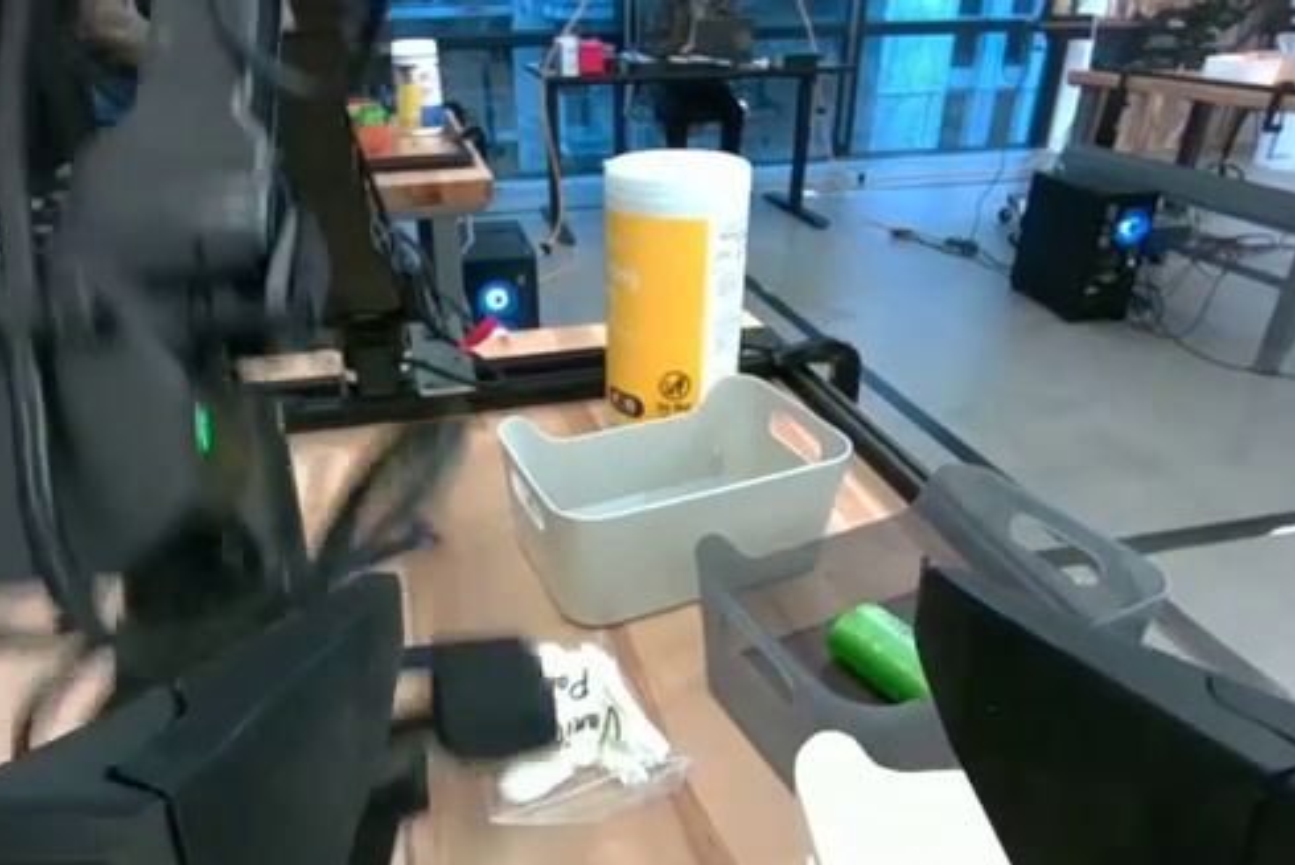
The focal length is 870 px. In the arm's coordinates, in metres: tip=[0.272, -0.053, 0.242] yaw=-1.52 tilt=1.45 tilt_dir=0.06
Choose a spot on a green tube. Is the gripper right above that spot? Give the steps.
Green tube: at (870, 644)
Where the gripper would land: below the picture
Offset right in the picture: about 0.119 m
Offset up in the picture: about 0.265 m
Picture right, in the arm's axes = (cos(yaw), sin(yaw)) = (cos(-1.52), sin(-1.52)) = (0.051, -0.999)
Picture up, in the arm's axes = (-sin(yaw), cos(yaw)) = (0.999, 0.051)
Move = offset right * picture right + offset up * picture up = 0.119 * (0.051, -0.999) + 0.265 * (0.999, 0.051) = (0.271, -0.105) m
Target = tip + move = (0.272, -0.053) + (0.271, -0.105) = (0.543, -0.158) m
Distance to move = sqrt(0.271^2 + (-0.105)^2) = 0.291 m
Lined up (within 0.02 m)? 0.291 >= 0.02, so no
